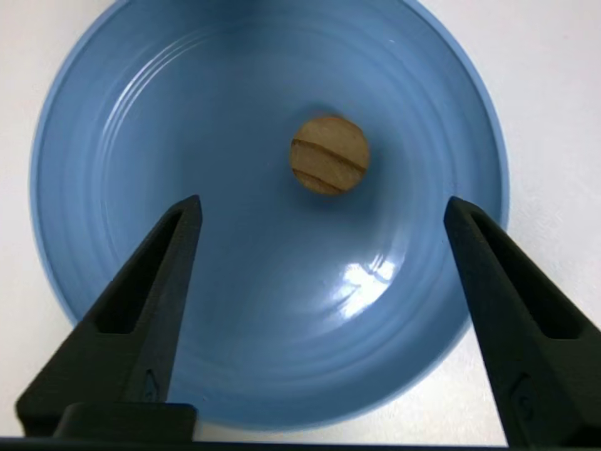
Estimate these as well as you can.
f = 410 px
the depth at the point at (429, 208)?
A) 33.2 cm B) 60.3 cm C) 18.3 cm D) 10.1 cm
C

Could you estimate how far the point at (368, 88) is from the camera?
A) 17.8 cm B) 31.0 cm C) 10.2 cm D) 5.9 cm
A

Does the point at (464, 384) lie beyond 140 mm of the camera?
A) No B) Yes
B

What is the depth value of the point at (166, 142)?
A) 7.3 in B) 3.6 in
A

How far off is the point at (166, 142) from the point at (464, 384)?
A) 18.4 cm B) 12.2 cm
A

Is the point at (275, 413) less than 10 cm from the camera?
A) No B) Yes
A

